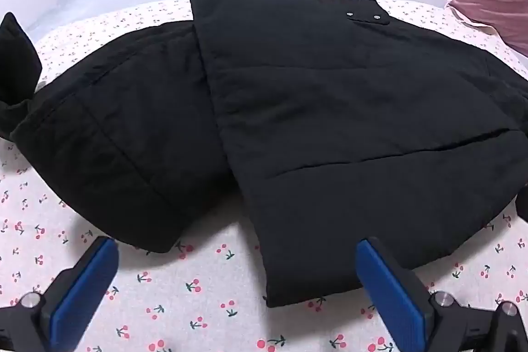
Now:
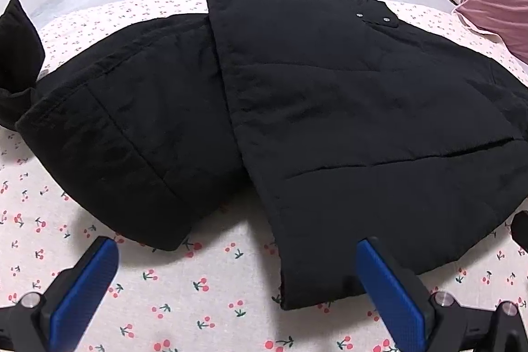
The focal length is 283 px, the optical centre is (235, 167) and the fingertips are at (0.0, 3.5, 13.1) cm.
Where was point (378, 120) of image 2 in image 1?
[365, 117]
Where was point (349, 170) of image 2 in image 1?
[334, 167]
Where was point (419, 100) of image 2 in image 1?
[407, 94]
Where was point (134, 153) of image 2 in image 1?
[122, 159]
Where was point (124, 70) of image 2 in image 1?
[111, 79]
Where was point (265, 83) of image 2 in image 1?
[249, 85]
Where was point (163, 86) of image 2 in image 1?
[149, 93]
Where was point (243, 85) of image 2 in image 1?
[227, 89]
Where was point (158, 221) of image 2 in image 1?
[148, 224]
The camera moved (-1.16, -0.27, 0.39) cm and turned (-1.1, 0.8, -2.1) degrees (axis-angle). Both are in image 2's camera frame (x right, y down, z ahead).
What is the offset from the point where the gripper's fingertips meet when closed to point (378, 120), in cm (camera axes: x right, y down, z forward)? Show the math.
Same point in image 1: (365, 117)
Lens distortion: too large to triangulate
Estimated depth: about 19.9 cm
Right of the camera: about 11.2 cm
Down from the camera: about -3.7 cm
Offset = (right, down, depth) - fingertips = (11.2, -3.7, 19.9) - (0.0, 3.5, 13.1) = (11.2, -7.2, 6.8) cm
Would closing now pinch that exact spot? no
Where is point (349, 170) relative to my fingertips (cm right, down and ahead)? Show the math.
Same point in image 1: (334, 167)
Lens distortion: too large to triangulate
Estimated depth: about 17.2 cm
Right of the camera: about 7.4 cm
Down from the camera: about 0.2 cm
Offset = (right, down, depth) - fingertips = (7.4, 0.2, 17.2) - (0.0, 3.5, 13.1) = (7.4, -3.3, 4.1) cm
Would closing now pinch that exact spot? no
